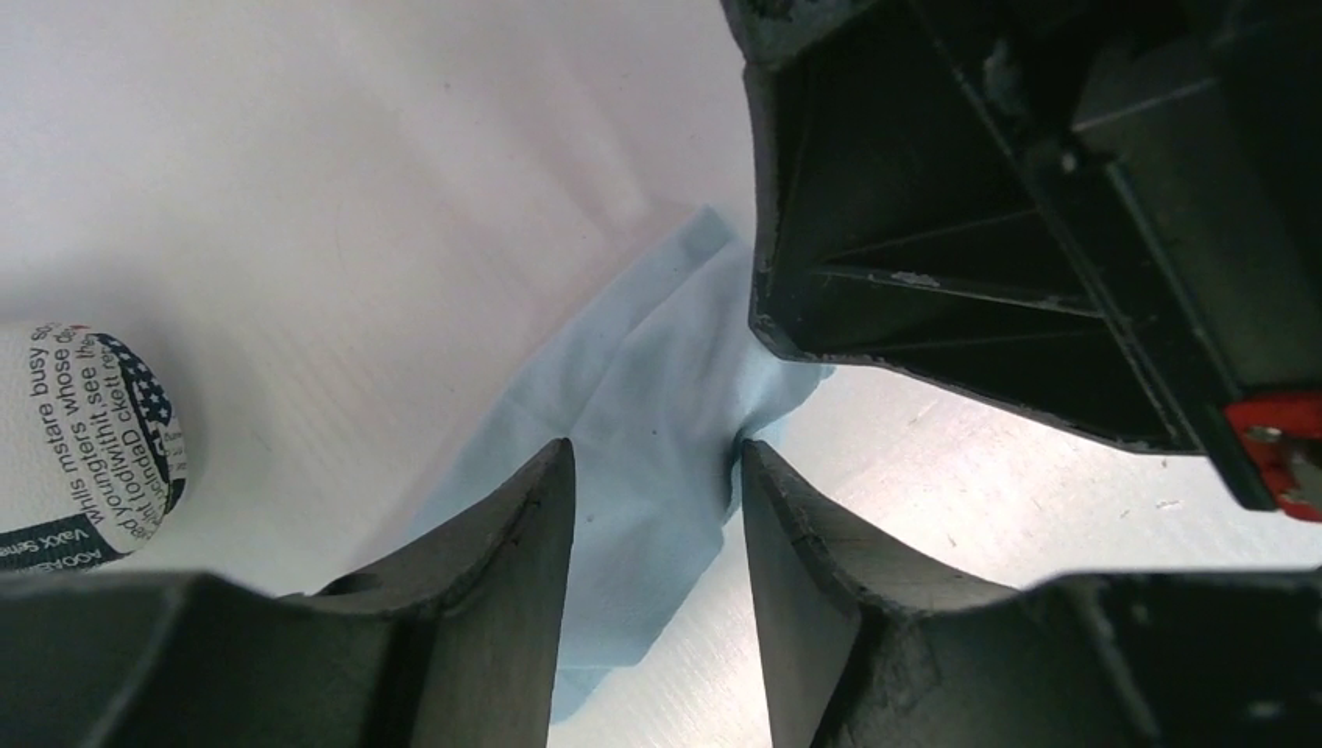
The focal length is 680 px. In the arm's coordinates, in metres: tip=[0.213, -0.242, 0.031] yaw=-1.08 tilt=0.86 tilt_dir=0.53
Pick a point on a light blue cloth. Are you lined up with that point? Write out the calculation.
Light blue cloth: pixel (653, 382)
Spot straight below the gripper: (660, 448)
Gap right in the picture ~ -0.001 m
Gap up in the picture ~ 0.017 m
Picture right, in the arm's axes = (cos(yaw), sin(yaw)) = (cos(-1.08), sin(-1.08)) = (0.471, -0.882)
Picture up, in the arm's axes = (-sin(yaw), cos(yaw)) = (0.882, 0.471)
Move = gap right * picture right + gap up * picture up = -0.001 * (0.471, -0.882) + 0.017 * (0.882, 0.471) = (0.015, 0.009) m
Goal = tip + move = (0.213, -0.242) + (0.015, 0.009) = (0.228, -0.233) m
Distance to move = sqrt(0.015**2 + 0.009**2) = 0.017 m
Lined up (within 0.02 m)? 0.017 < 0.02, so yes
